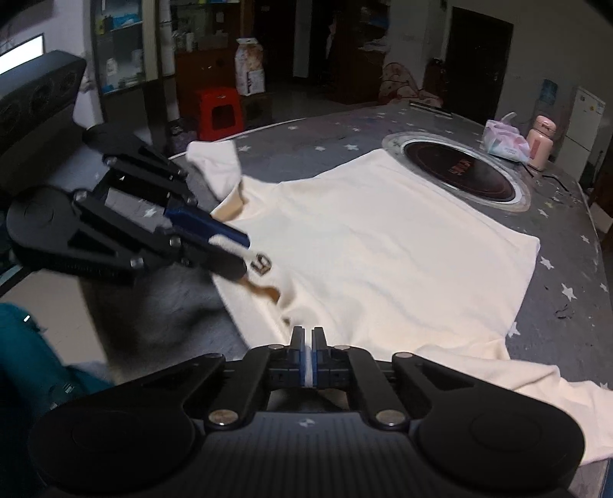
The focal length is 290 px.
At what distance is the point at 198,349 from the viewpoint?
0.606 feet

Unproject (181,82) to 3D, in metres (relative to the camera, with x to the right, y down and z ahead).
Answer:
(-0.901, -1.318, 1.601)

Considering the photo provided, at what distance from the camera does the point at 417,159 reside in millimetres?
461

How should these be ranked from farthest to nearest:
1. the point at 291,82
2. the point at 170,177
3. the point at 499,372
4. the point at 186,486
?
1. the point at 291,82
2. the point at 170,177
3. the point at 499,372
4. the point at 186,486

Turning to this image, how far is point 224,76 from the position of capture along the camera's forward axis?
72.31 inches

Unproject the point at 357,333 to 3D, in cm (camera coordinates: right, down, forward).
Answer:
(3.5, 4.6, 18.7)

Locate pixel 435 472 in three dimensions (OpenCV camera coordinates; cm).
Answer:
(2.4, 3.9, 3.9)

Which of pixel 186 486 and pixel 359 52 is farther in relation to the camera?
pixel 359 52

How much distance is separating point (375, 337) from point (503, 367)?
0.093 metres

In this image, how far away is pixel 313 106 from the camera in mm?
3160

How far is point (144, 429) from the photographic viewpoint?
0.047 meters

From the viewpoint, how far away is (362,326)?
0.196 meters

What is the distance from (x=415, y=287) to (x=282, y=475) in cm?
21.2

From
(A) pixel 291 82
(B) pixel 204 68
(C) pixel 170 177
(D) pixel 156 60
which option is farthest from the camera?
(A) pixel 291 82

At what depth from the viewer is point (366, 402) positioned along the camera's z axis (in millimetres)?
64

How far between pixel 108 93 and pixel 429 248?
1.769 m

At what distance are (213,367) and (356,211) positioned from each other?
0.828 ft

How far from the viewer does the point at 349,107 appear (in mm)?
3195

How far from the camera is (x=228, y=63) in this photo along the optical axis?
1.804 m

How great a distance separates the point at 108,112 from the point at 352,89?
3.063m

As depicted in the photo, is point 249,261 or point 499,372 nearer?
point 499,372

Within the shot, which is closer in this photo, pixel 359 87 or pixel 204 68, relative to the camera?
pixel 204 68

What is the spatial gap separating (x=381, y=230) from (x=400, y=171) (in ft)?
0.493
